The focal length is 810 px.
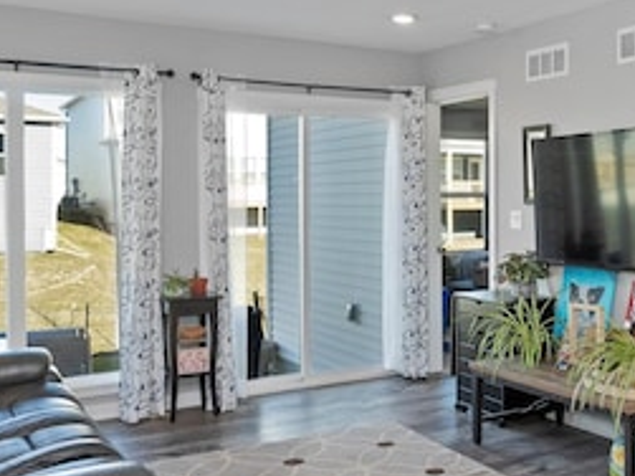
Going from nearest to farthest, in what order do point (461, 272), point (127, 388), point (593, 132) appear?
point (593, 132) → point (127, 388) → point (461, 272)

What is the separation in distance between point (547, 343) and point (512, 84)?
1846mm

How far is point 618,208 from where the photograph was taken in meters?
4.30

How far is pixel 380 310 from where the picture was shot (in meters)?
6.55

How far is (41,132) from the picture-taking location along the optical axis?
5626 mm

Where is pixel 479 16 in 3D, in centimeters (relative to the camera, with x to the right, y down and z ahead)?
(104, -143, 509)

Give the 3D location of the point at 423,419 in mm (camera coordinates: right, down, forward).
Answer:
(697, 1155, 5220)

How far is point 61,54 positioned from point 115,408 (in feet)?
7.53

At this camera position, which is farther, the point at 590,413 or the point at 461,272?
the point at 461,272

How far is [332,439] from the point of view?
16.0 ft

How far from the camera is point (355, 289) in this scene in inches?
256

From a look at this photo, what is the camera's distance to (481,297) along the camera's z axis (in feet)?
17.1

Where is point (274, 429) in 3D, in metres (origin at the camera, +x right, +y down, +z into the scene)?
(-0.23, 1.17, 5.19)

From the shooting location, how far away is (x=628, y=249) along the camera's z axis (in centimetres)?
427

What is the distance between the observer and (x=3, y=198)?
5513 millimetres

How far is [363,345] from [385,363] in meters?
0.23

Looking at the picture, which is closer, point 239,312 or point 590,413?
point 590,413

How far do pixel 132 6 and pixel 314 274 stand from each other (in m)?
2.32

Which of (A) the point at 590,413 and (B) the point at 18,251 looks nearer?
(A) the point at 590,413

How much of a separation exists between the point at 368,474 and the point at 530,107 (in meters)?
2.55

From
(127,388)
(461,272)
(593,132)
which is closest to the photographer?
(593,132)

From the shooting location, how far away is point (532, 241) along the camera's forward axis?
17.3ft

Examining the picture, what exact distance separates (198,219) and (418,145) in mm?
1733
